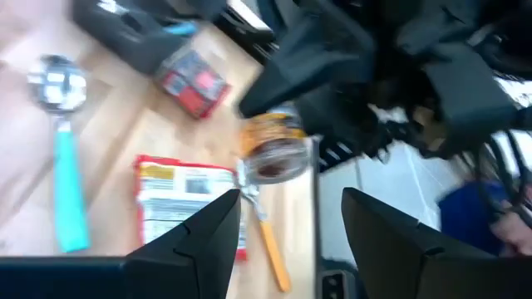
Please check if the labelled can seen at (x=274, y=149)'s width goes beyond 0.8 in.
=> Yes
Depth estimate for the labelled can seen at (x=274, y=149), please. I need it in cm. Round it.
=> 15 cm from the camera.
